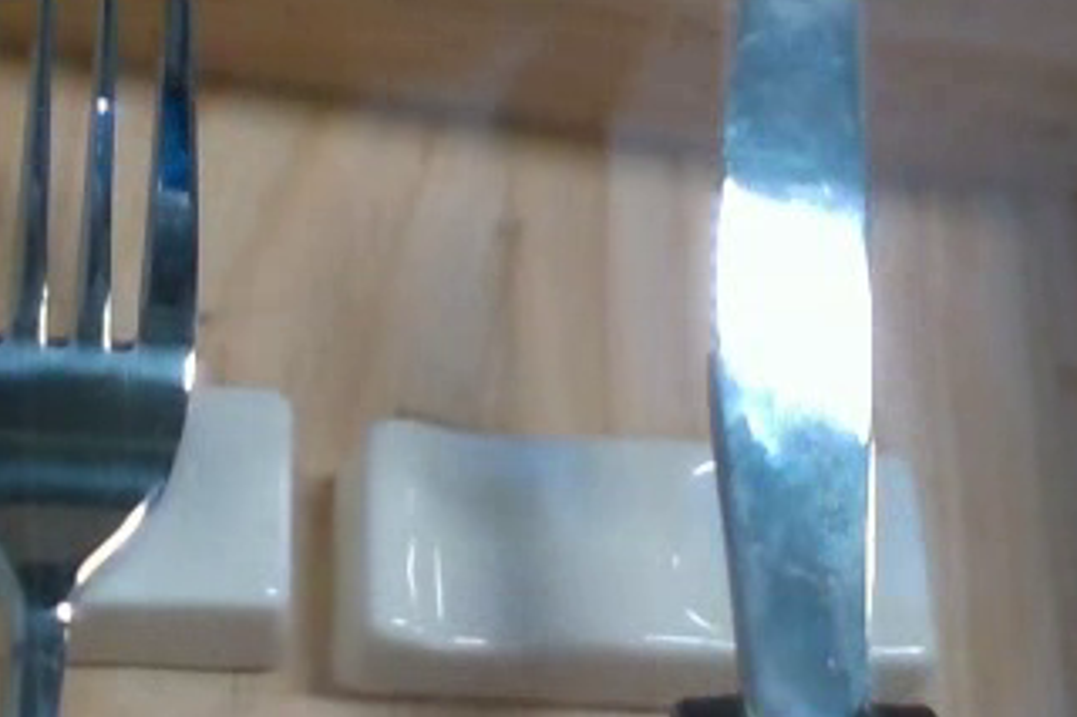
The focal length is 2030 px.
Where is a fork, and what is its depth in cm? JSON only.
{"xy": [48, 435], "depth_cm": 23.7}
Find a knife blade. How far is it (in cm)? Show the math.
Pixel: (795, 304)
Opposite edges: (715, 358), (870, 358)
Size in the image = 870 − 715 = 155 px
Actual size ≈ 1.4 cm
Depth = focal length × actual size / size in the image = 2030 × 1.4 / 155 = 18.3 cm
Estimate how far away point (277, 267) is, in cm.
28.7
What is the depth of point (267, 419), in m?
0.26
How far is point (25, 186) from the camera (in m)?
0.25
